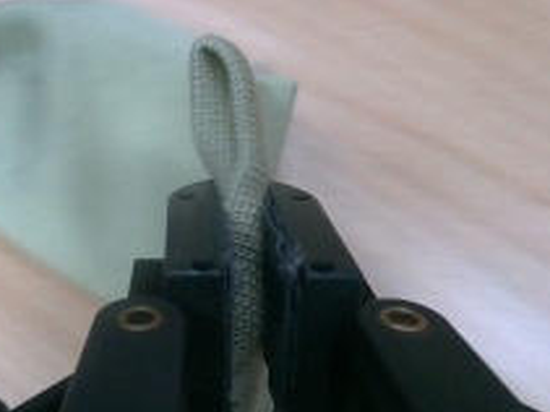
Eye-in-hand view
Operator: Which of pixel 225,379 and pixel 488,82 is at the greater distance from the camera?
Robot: pixel 488,82
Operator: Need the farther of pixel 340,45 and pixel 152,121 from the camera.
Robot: pixel 340,45
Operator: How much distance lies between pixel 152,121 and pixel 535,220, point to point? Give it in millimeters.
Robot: around 105 millimeters
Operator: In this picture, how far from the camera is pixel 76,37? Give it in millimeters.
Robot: around 154 millimeters
